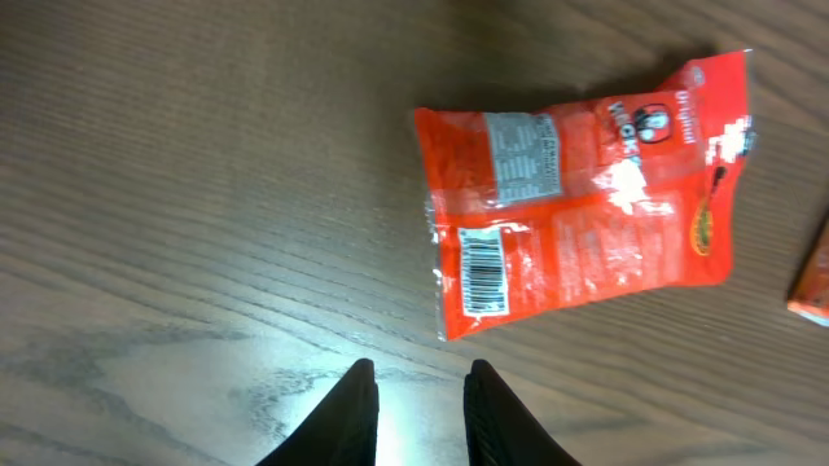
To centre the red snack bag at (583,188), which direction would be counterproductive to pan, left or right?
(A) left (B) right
A
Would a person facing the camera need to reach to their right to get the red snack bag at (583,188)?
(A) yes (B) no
B
